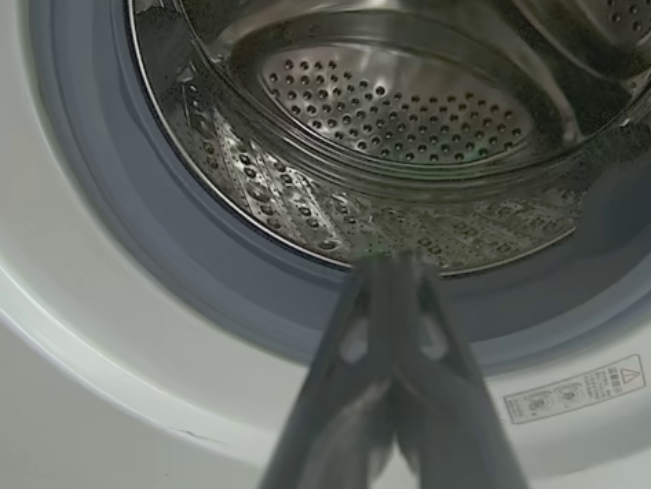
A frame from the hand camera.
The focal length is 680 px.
[INFO] the surface at [628, 216] to the drum at [424, 7] dist: 376 mm
[INFO] depth at the surface at [282, 43]: 711 mm
[INFO] estimated depth of the drum at [424, 7]: 661 mm
[INFO] depth reading for the surface at [580, 300]: 359 mm
[INFO] the surface at [105, 298] depth value: 415 mm
[INFO] distance from camera to the surface at [626, 226]: 359 mm
[INFO] range to the surface at [117, 185]: 369 mm
